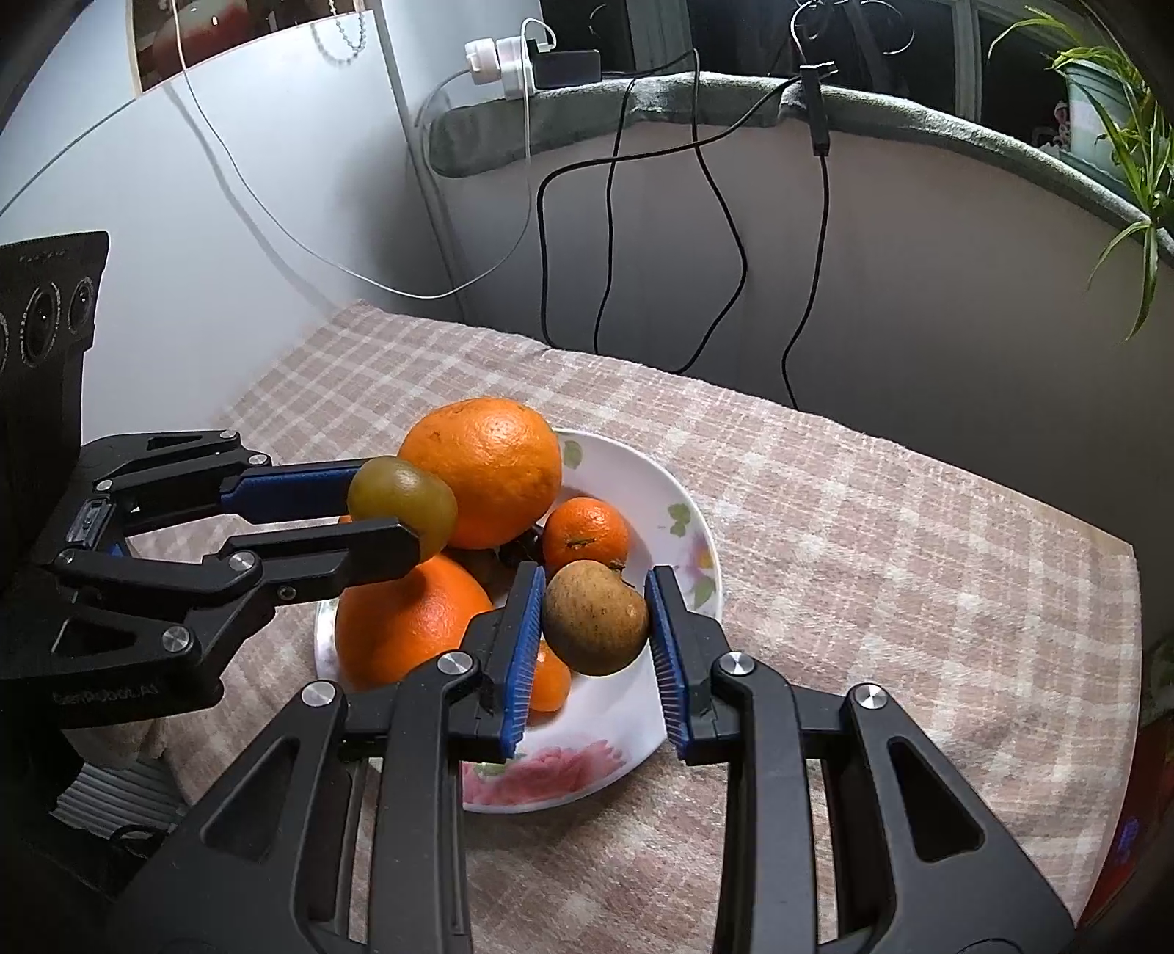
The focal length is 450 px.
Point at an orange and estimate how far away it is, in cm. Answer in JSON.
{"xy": [491, 448], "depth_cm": 16.2}
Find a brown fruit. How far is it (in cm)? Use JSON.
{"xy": [593, 617], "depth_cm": 10.1}
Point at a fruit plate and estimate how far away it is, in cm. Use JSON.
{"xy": [609, 726], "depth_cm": 13.9}
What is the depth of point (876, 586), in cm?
17.6
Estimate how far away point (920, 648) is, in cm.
15.0
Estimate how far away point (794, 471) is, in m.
0.229
